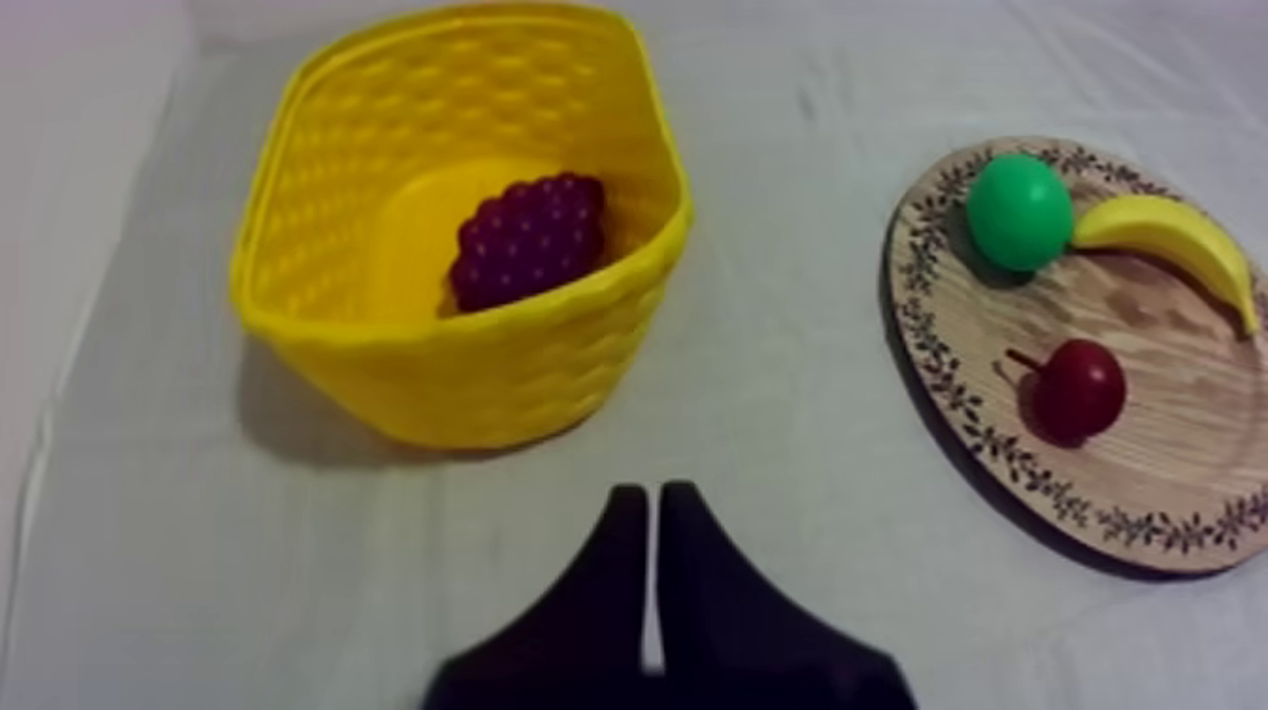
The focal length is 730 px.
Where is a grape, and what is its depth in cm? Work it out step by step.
Position in the image: (527, 238)
Opposite edges: (456, 258), (603, 218)
Apparent size = √((603 − 456)² + (258 − 218)²) = 152 px
Actual size ≈ 8.0 cm
Depth = focal length × actual size ÷ apparent size = 730 × 8.0 ÷ 152 = 38.4 cm
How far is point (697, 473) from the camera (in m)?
0.337
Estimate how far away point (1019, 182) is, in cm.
35.9
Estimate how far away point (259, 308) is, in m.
0.269
